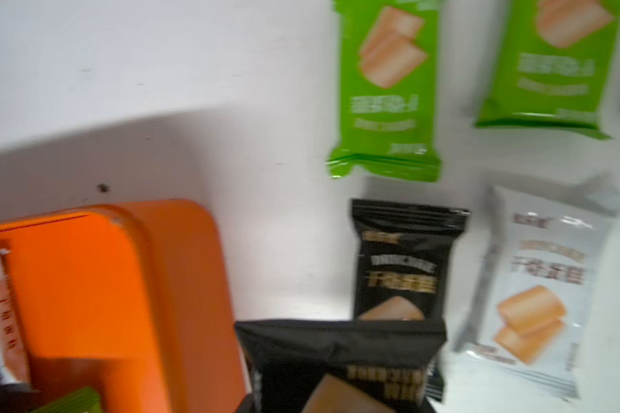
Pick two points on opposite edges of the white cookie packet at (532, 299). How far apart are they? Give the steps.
Actual span ≈ 7.4 cm
Edge pixels: (516, 374), (554, 200)
Span in pixels = √((554 − 516)² + (374 − 200)²) = 178 px
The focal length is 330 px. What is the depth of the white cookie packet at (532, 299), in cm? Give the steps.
Distance from the camera = focal length × actual span / span in pixels = 330 × 7.4 / 178 = 13.7 cm
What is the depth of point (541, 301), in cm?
14.6
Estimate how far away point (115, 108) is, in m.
0.181
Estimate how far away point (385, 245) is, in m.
0.153
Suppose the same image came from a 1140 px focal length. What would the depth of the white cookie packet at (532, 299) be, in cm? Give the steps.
Distance from the camera = focal length × actual span / span in pixels = 1140 × 7.4 / 178 = 47.4 cm
